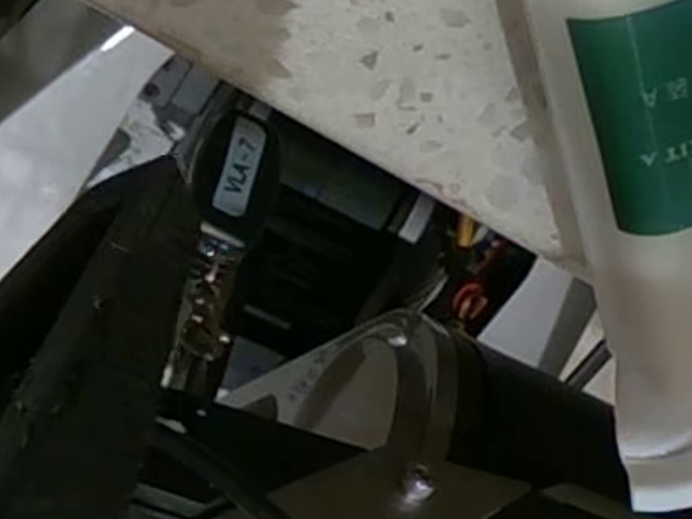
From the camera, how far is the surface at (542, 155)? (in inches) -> Roughly 5.3 inches.
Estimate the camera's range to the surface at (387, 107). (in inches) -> 5.1 inches or so.
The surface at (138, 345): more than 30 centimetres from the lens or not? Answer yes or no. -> No.
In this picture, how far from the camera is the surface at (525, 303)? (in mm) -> 903 millimetres.
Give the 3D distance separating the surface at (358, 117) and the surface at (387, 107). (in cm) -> Approximately 0.4 centimetres.
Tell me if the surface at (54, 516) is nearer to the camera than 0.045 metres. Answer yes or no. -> No.
